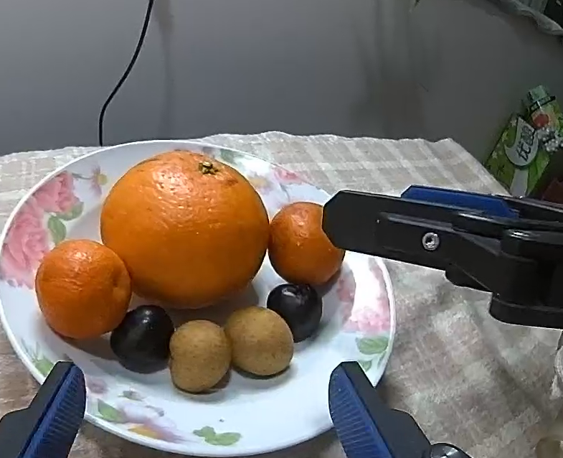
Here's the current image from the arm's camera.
**If I'm looking through this camera, how far away is the flowered plate at pixel (267, 423) (inches)? No need to be exact.**
Roughly 6 inches.

**the camera and the spot at pixel (545, 30) less than 36 inches apart?**
yes

**Which is closest to the camera between the spot at pixel (435, 16) and the green carton at pixel (532, 136)?**
Looks like the spot at pixel (435, 16).

**How far away does the spot at pixel (5, 357) sit from the point where this was shot (inches)? No need to be exact.**
6 inches, roughly.

